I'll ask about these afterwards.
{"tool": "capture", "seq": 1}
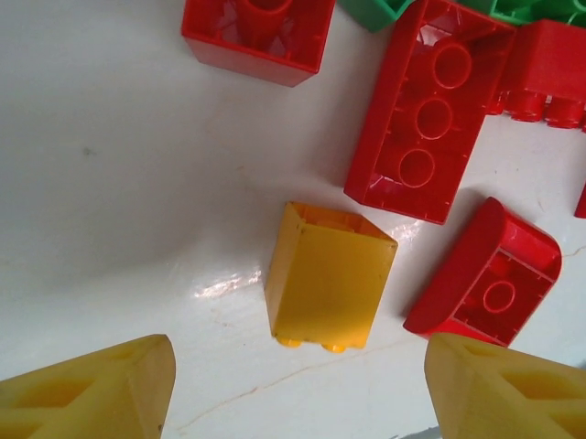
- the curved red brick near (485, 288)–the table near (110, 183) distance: 13.8 cm.
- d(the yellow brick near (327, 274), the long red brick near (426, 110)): 6.0 cm.
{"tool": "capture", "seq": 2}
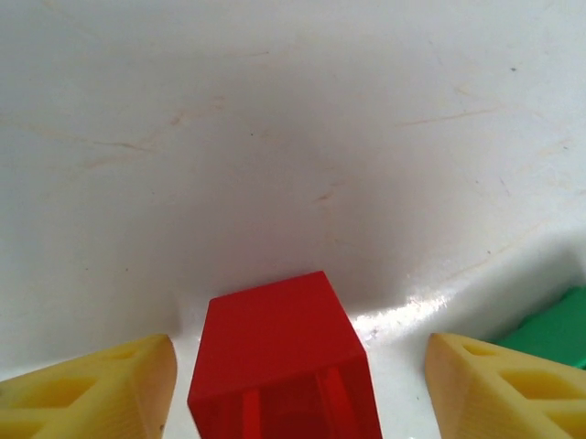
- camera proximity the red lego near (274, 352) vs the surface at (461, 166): The red lego near (274, 352).
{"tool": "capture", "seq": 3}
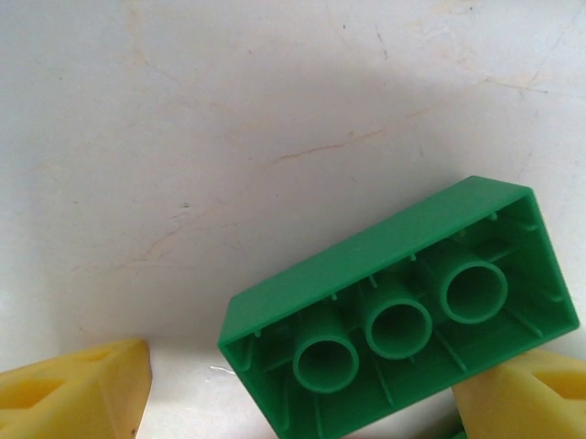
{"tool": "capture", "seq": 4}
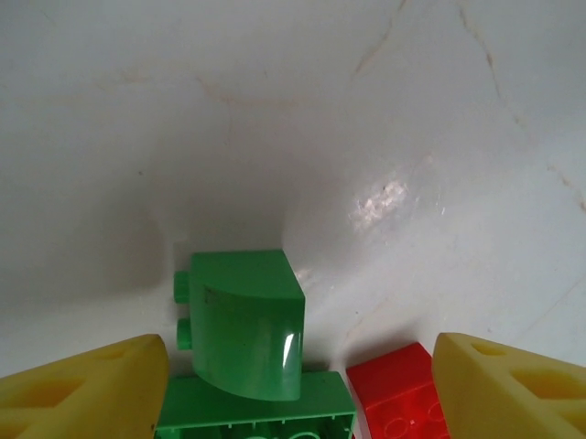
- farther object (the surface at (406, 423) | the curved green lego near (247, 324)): The surface at (406, 423).
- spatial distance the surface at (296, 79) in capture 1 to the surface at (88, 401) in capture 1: 8.7 cm.
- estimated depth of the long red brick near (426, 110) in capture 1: 11.3 cm.
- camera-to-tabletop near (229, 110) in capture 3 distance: 8.0 cm.
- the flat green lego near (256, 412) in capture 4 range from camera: 10.7 cm.
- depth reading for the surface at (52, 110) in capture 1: 11.3 cm.
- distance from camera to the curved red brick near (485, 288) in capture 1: 13.1 cm.
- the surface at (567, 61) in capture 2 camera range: 9.7 cm.
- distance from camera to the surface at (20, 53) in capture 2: 8.1 cm.
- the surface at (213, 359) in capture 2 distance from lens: 7.3 cm.
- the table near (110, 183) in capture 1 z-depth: 12.2 cm.
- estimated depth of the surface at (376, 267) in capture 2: 10.5 cm.
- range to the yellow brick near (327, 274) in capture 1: 10.8 cm.
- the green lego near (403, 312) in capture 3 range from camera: 7.5 cm.
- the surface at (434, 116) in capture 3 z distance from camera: 8.2 cm.
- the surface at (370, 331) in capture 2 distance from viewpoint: 11.0 cm.
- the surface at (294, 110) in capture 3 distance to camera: 8.1 cm.
